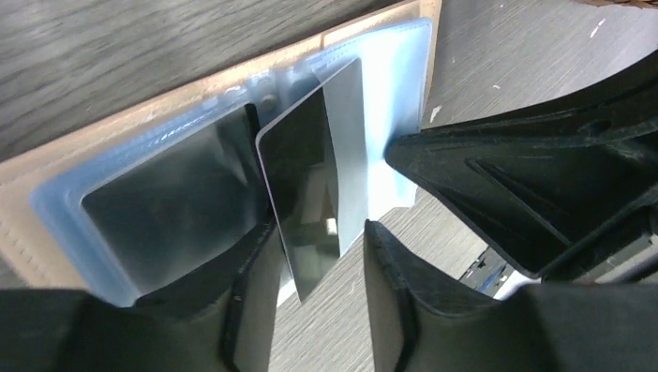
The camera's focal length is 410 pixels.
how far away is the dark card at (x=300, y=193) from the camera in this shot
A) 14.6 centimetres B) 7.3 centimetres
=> A
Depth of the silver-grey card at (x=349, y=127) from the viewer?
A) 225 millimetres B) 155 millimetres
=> B
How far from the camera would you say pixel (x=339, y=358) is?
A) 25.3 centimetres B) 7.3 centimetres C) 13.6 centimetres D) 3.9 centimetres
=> A
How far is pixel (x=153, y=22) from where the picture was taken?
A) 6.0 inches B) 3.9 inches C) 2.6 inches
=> B
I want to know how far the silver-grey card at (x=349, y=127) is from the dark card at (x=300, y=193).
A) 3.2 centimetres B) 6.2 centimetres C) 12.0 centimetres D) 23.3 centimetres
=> A
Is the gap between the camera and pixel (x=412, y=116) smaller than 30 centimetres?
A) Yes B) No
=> A
